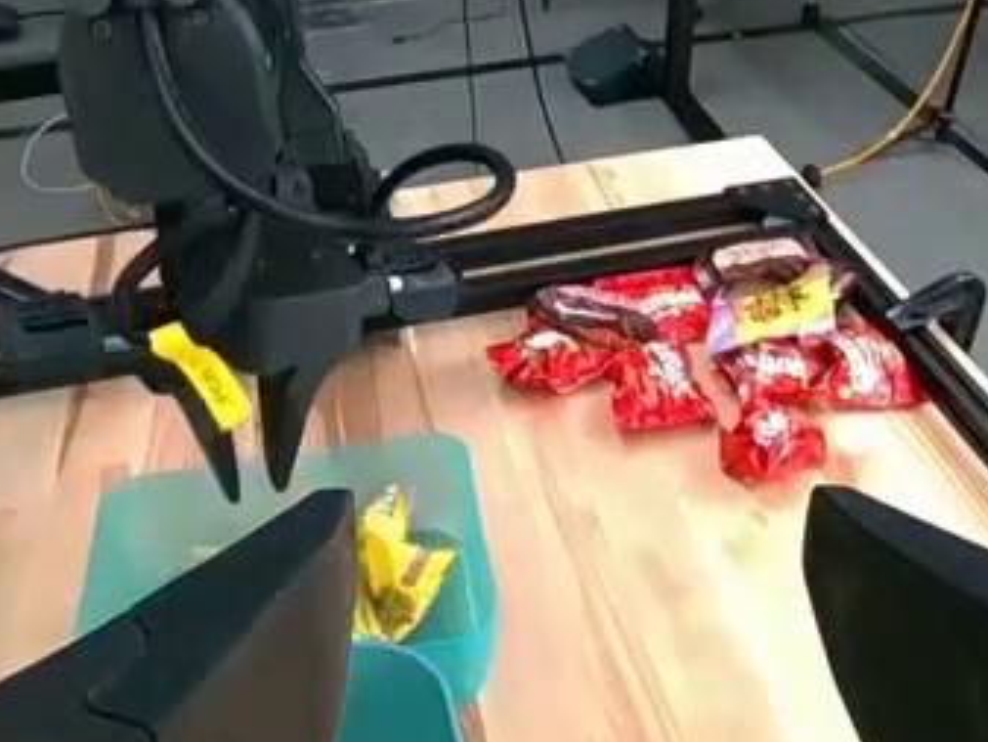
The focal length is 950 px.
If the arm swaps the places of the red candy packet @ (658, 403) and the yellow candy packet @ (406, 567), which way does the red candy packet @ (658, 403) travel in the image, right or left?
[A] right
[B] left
B

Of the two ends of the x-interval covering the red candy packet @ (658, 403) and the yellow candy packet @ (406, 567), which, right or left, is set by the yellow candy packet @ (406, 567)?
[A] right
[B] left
B

